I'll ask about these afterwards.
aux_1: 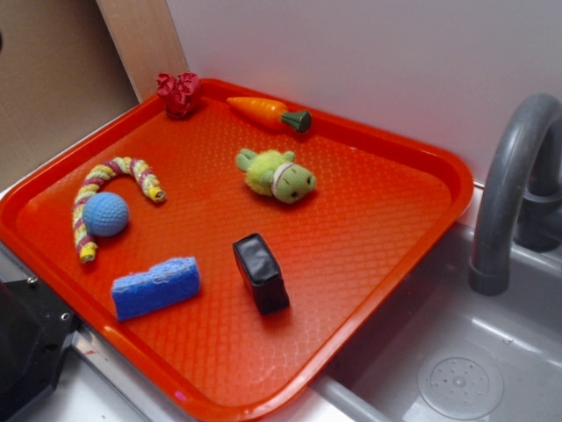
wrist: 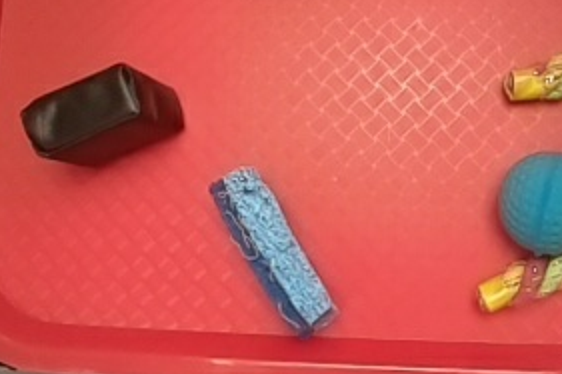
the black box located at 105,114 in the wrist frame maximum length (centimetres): 6.0
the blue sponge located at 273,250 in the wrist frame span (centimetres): 7.1
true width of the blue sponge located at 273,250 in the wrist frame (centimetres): 2.1
